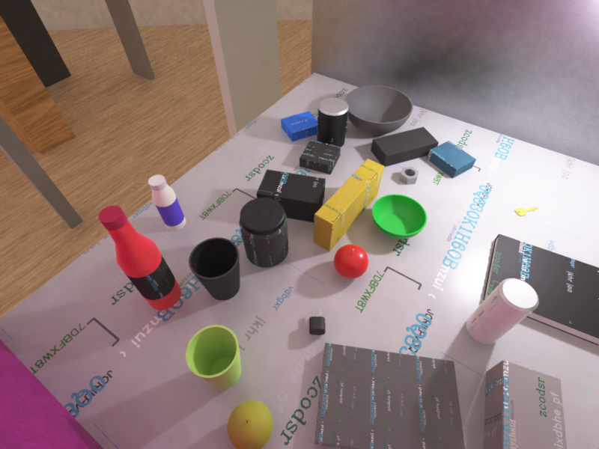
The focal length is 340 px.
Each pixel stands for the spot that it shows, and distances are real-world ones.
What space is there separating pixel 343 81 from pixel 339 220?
0.644 m

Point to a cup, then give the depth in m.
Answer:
(215, 356), 0.547 m

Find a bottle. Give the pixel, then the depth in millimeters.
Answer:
(166, 203), 665 millimeters

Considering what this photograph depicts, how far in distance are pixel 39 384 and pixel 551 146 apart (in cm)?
118.6

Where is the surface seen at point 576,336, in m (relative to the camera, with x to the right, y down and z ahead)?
(0.468, 0.189, 0.582)

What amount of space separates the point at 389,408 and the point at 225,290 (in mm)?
314

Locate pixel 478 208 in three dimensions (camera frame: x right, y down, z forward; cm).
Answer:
(39.8, -3.6, 76.4)

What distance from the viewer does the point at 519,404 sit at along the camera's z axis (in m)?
0.463

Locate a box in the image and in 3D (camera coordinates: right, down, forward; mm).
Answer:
[347, 204], at (90, -38, 652)

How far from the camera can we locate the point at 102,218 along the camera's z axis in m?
0.450

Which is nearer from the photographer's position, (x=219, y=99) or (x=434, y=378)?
(x=434, y=378)

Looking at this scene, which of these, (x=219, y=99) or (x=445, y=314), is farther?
(x=219, y=99)

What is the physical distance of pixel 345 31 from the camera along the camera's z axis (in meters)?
0.988

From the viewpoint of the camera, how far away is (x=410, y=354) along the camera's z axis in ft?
1.855

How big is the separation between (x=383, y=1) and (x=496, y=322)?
0.808 m

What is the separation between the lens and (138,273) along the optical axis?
0.518 m

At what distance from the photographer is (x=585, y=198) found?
0.780m

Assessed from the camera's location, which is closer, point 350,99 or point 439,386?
point 439,386

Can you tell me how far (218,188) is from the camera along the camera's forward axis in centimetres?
80.7

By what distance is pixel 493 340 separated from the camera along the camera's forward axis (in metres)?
0.558
